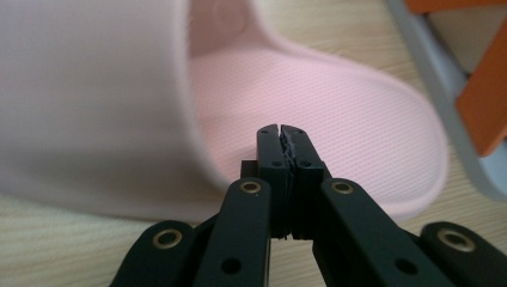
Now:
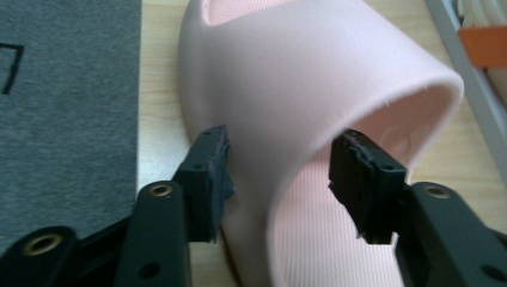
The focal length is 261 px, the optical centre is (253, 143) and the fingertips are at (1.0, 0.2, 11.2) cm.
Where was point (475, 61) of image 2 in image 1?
[413, 7]
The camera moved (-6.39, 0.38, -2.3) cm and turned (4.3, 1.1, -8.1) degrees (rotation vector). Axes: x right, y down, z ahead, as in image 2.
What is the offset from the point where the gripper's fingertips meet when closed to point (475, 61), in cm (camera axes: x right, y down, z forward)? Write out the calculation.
Same point in image 1: (413, 7)
Lens distortion: small
Corrected for the turn = (413, 7) rotated by (-4.3, -1.1, 8.1) degrees = (417, 55)
Parallax in x = 417 - 475 = -58 px
Pixels from centre = 417 - 253 = 164 px
Depth = (focal length × move right - pixels from centre × move ahead) / parallax = (261 × (-6.39) - 164 × (-2.3)) / (-58) = (-1667.79 - (-377.2)) / (-58) = -1290.59 / (-58) = 22.3 cm
Right of the camera ≈ 19.2 cm
Down from the camera ≈ -7.1 cm
Offset = (right, down, depth) - fingertips = (19.2, -7.1, 22.3) - (1.0, 0.2, 11.2) = (18.2, -7.3, 11.1) cm
Between the fingers? no
